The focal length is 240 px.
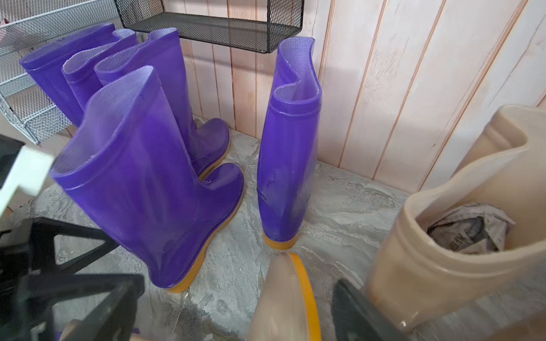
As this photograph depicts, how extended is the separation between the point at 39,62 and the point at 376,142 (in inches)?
23.17

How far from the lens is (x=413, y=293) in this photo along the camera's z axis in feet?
0.527

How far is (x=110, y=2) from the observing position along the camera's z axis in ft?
1.326

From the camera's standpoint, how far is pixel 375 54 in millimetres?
419

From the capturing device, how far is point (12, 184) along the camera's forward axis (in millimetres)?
135

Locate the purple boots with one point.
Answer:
(143,183)

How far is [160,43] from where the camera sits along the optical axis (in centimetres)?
32.5

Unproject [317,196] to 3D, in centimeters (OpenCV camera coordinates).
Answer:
(8.1, 4.6, 49.2)

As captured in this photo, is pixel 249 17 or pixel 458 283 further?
pixel 249 17

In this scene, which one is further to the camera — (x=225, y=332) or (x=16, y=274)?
(x=225, y=332)

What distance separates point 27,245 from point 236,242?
11.63 inches

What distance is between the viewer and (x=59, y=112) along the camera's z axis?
39.5cm

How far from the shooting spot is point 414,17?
0.373 metres

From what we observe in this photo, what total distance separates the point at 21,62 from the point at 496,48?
0.664 metres

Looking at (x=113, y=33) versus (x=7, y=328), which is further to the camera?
(x=113, y=33)

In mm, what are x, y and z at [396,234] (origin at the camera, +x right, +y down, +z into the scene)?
(65, 32, 146)

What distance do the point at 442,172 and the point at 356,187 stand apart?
0.466 ft

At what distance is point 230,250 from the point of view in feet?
1.353
